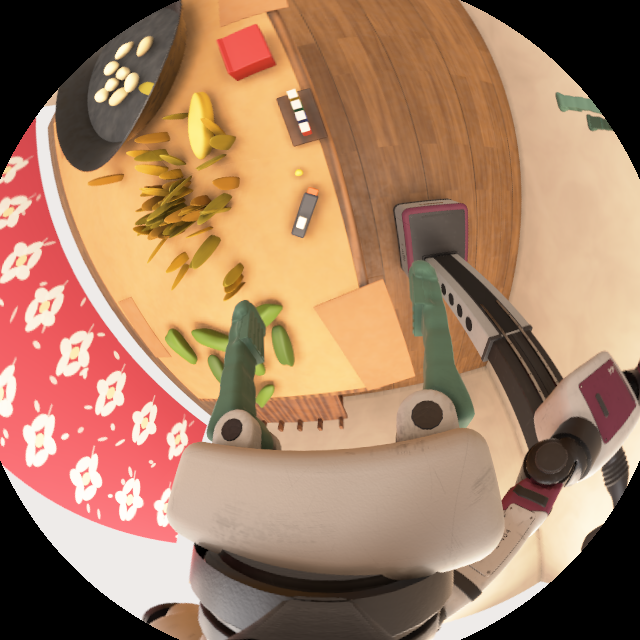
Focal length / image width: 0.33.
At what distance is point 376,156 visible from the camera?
87.0cm

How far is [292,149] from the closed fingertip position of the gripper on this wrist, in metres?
0.436

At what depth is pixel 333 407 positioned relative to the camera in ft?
3.954

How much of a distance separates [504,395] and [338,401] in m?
1.841

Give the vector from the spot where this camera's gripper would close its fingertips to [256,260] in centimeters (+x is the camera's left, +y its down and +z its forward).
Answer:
(18.0, -14.8, 40.6)

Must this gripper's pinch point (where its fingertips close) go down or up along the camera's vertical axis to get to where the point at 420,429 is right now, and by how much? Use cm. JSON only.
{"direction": "down", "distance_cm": 4.4}

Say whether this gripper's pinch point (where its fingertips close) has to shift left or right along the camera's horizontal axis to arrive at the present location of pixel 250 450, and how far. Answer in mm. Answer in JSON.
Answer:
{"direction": "left", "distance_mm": 26}

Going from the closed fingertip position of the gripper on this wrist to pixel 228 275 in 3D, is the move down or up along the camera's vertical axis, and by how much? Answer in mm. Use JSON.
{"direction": "up", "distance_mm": 97}

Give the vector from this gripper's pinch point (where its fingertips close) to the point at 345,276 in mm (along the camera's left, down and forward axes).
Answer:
(-62, -103, 425)

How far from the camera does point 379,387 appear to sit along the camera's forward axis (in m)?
0.892

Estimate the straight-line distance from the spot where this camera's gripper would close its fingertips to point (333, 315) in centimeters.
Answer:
50.6

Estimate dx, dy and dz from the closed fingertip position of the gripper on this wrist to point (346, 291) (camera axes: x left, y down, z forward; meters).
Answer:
(-0.068, -0.066, 0.455)

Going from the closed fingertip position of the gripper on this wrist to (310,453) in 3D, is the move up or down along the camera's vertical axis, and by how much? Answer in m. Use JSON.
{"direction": "down", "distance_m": 0.046}

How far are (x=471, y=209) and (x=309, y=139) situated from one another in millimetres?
1214

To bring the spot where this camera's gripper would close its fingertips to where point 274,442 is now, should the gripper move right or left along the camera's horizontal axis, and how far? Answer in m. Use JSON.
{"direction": "left", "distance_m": 0.025}

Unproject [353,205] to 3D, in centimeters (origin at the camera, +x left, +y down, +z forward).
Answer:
(-19.0, -64.8, 106.2)

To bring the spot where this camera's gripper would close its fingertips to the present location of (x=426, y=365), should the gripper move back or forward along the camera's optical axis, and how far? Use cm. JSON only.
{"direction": "back", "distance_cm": 6.6}

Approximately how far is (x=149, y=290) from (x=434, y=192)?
1.504m

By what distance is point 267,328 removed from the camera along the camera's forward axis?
0.692 metres

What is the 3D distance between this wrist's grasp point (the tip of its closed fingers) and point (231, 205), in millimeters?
473
